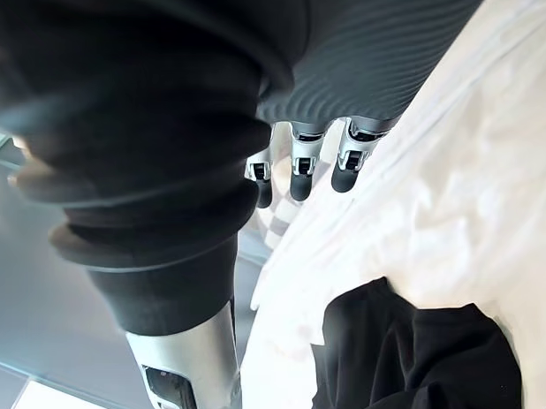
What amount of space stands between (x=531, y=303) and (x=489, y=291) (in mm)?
28

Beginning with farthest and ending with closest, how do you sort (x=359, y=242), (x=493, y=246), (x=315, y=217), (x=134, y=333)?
1. (x=315, y=217)
2. (x=359, y=242)
3. (x=493, y=246)
4. (x=134, y=333)

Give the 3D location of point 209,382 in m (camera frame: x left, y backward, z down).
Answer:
(0.018, -0.075, 0.052)

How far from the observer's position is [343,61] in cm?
6.5

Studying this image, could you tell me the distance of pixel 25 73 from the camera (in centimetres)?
3.7

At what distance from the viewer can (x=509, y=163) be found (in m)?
0.218

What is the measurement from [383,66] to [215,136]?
0.156ft

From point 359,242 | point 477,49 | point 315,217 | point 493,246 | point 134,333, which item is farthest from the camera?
point 315,217

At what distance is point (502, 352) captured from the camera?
6.60 inches

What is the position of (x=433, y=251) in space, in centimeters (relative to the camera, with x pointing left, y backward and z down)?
(-15.5, -26.0, 4.5)

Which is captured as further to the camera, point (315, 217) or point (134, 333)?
point (315, 217)

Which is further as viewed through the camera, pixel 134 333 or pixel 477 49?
pixel 477 49

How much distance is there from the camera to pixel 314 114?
91mm

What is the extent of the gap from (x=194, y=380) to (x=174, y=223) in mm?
49

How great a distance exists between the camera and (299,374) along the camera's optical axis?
461 millimetres

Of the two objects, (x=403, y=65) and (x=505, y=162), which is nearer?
(x=403, y=65)

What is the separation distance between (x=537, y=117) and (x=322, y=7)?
26.5 centimetres

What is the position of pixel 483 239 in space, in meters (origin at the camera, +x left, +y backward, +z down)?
(-0.166, -0.212, 0.028)

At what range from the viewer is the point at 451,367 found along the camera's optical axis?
188 millimetres

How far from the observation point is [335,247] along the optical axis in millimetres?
495

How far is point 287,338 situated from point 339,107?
2.040 feet

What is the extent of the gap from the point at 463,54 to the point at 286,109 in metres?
0.358

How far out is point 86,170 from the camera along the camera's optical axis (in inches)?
1.82
